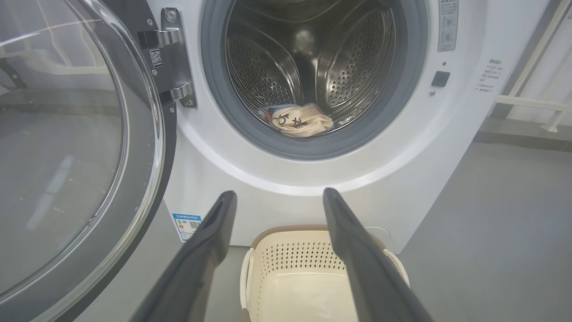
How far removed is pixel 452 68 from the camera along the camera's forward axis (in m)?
0.315

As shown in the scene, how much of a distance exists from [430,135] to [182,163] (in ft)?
1.456

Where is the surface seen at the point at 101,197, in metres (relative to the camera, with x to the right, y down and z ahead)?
(-0.205, 0.046, 0.232)

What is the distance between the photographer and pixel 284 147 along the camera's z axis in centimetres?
40.9

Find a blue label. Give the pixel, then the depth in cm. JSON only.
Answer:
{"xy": [187, 223], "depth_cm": 51.2}

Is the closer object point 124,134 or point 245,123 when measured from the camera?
point 124,134

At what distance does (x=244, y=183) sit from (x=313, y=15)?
0.469 metres

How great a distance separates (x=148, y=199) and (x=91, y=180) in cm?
7.6

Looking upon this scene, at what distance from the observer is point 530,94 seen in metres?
1.200

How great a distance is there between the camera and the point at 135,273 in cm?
50.1

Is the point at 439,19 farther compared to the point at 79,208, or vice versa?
the point at 439,19

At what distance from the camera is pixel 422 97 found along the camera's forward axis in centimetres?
34.3

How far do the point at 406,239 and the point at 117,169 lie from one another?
59.5cm

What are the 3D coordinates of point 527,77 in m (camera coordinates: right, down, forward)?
(1.341, -0.441, 1.146)

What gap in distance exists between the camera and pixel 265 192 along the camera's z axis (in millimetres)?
443

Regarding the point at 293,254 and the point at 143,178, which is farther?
the point at 293,254

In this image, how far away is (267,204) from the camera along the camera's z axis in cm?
46.2

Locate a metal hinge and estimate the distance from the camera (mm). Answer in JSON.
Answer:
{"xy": [172, 58], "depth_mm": 292}

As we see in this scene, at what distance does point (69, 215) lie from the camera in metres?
0.207
